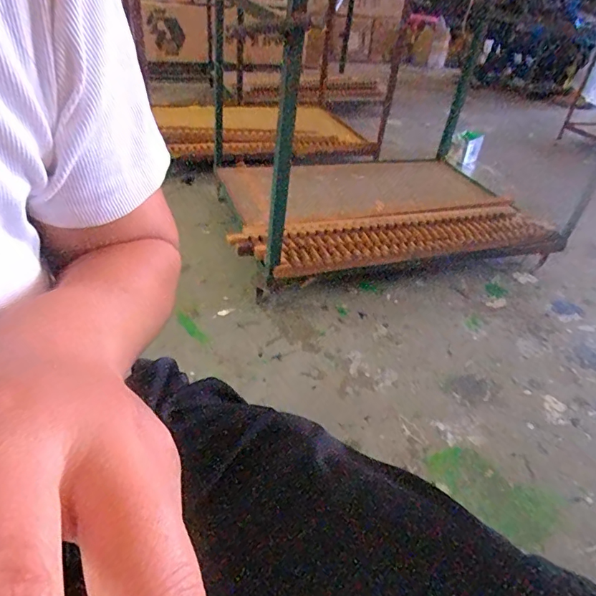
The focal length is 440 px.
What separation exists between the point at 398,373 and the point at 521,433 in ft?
0.872

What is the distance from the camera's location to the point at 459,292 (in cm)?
119.8

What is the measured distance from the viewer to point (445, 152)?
6.505 ft

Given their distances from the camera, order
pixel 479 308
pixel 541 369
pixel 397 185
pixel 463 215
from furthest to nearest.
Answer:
1. pixel 397 185
2. pixel 463 215
3. pixel 479 308
4. pixel 541 369

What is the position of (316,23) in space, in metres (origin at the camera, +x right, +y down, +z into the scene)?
(0.092, -1.381, 2.232)

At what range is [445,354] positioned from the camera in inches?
40.15

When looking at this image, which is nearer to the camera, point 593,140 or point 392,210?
point 392,210

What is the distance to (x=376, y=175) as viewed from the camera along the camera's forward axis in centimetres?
159.9

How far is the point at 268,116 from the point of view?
6.334 feet

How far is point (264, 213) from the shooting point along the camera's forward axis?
1.394m

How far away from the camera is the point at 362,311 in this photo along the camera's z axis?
44.25 inches

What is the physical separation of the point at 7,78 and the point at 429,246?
110.9cm

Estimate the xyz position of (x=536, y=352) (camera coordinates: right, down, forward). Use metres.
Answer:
(0.568, 0.129, 1.053)

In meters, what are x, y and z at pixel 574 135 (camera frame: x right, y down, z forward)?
(1.371, -0.809, 2.198)

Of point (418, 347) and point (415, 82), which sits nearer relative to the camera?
point (418, 347)

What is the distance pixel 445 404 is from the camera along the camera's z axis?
3.020 ft

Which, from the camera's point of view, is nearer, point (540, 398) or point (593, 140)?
point (540, 398)

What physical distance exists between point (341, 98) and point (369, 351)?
1.931 m

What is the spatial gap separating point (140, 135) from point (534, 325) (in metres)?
1.124

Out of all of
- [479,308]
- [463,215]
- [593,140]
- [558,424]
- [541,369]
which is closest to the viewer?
[558,424]

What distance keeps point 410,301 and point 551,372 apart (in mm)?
359

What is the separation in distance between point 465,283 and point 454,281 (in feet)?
0.119

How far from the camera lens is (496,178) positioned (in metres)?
1.804
